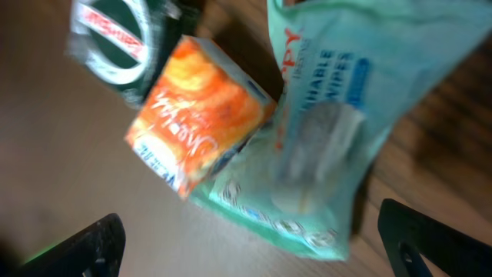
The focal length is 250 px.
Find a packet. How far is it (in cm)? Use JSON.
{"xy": [209, 106], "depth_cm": 11.3}
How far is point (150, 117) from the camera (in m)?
0.127
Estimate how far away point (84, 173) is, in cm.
22.1
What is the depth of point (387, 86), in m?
0.080
